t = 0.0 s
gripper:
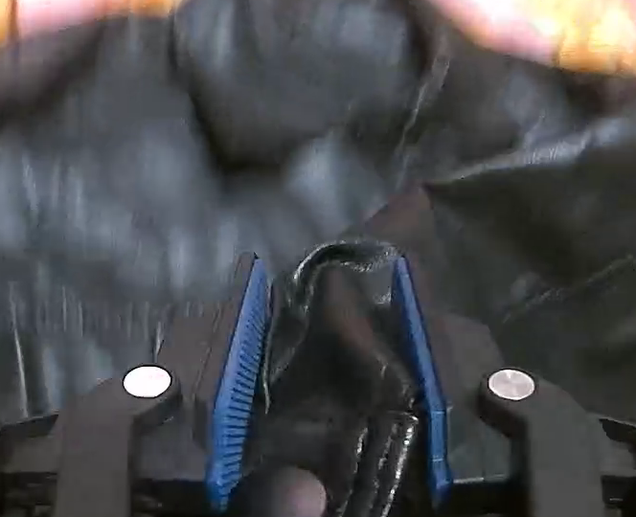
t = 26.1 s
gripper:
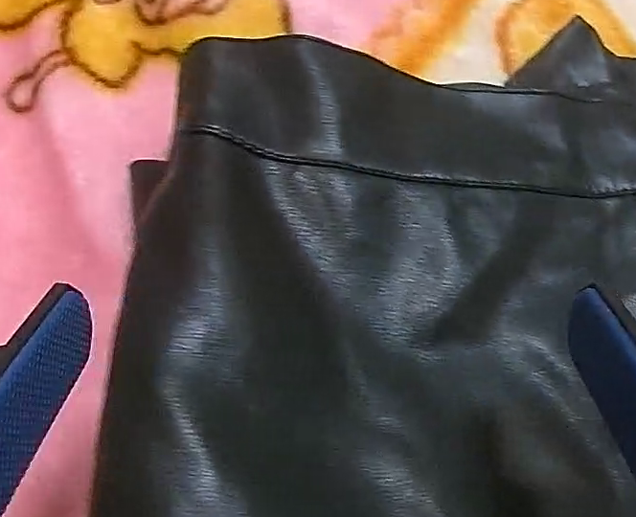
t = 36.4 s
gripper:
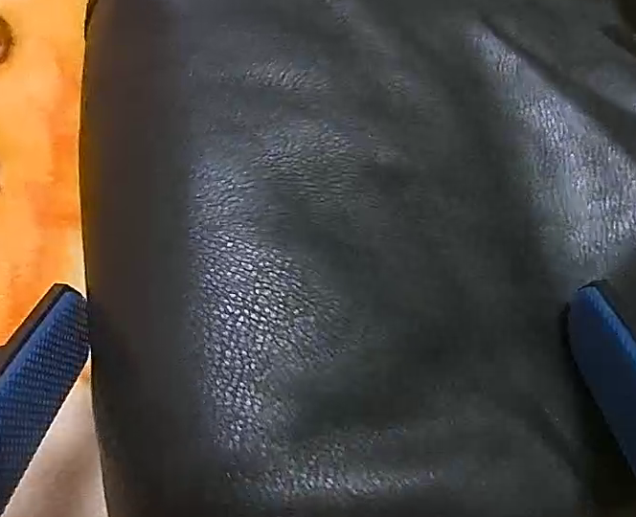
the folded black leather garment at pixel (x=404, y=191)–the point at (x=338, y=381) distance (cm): 4.0
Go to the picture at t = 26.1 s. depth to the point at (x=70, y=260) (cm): 19.4
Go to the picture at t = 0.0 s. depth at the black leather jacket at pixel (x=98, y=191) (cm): 22.7
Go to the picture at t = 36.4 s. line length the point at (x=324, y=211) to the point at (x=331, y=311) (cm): 1.9
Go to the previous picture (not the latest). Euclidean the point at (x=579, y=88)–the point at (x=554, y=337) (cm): 11.6
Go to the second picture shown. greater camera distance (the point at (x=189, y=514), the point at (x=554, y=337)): point at (x=554, y=337)
